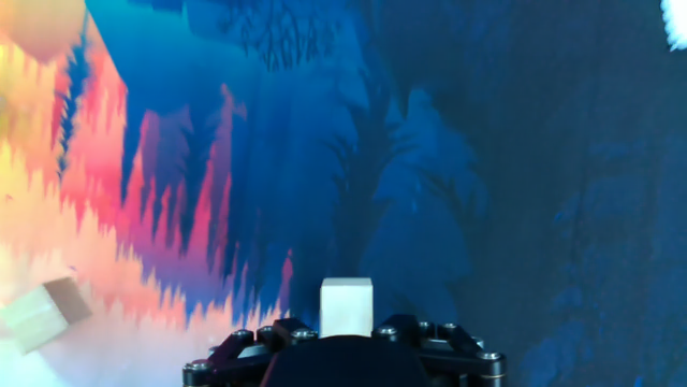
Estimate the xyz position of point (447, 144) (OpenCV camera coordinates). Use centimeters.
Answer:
(6.5, -3.6, 31.8)

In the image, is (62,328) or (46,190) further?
(46,190)

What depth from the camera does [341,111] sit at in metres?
0.32

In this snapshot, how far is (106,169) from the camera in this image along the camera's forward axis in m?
0.31

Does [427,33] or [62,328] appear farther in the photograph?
[427,33]

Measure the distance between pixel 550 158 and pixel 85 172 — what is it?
0.991ft

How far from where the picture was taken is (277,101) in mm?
316

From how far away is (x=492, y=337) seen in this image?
0.32m

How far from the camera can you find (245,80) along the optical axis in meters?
0.32

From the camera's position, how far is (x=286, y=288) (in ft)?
1.03

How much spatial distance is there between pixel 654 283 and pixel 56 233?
1.279 ft

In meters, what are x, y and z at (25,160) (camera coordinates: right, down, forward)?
(-0.208, -0.025, 0.313)

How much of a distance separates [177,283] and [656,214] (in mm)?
316

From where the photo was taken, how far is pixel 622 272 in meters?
0.32

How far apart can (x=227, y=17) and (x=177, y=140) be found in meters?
0.09

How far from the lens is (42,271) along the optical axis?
1.024ft

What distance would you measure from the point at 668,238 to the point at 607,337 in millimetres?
76

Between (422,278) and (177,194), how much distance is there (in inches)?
6.62

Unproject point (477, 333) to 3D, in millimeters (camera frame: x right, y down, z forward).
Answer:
(84, 87, 316)

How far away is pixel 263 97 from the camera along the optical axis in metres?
0.32

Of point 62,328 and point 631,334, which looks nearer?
point 62,328
